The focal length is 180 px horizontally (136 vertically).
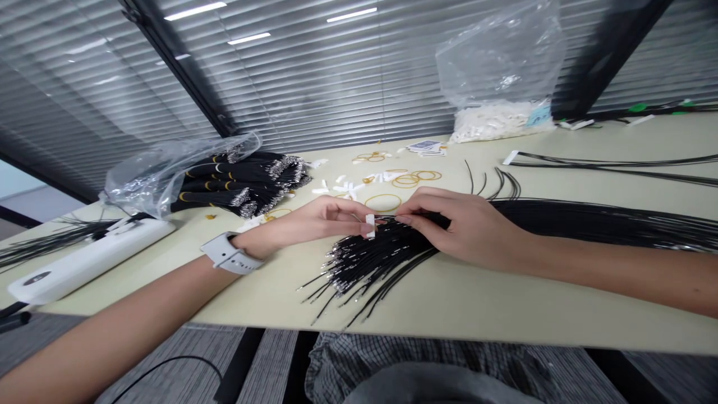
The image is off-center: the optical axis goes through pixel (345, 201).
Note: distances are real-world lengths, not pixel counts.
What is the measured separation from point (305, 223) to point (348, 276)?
79mm

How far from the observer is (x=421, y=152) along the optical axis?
43.0 centimetres

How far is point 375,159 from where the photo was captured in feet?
1.449

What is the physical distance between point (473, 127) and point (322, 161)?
0.387 metres

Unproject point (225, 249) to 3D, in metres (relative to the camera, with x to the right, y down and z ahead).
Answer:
(-0.108, 0.058, 0.159)

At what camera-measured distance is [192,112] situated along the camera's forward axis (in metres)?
0.599

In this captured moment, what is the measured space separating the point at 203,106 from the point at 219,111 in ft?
0.129

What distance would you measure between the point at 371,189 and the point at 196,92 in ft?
2.125

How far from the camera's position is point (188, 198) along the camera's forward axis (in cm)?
32.1

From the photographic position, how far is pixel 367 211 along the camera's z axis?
195 mm

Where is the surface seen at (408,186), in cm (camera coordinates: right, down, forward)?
(10.8, -3.2, 30.3)

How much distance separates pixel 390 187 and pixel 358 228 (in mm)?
162

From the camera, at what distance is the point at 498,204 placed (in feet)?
0.716

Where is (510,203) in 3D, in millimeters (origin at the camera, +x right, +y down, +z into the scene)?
(203, 5, 216)

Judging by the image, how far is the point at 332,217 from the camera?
0.217m

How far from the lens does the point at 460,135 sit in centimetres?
44.3

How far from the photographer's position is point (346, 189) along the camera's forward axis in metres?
0.322
